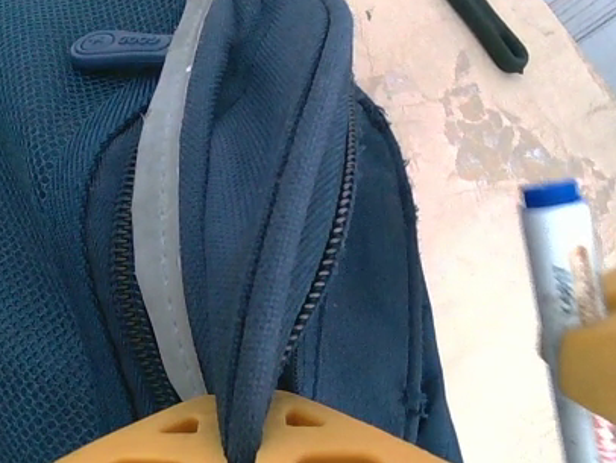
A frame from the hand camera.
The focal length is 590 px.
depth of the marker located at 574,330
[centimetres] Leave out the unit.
14.3
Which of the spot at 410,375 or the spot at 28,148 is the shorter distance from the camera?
spot at 28,148
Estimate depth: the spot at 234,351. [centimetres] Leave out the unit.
7.9
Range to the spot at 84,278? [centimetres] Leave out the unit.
12.7
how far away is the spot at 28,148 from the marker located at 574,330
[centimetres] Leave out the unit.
13.5
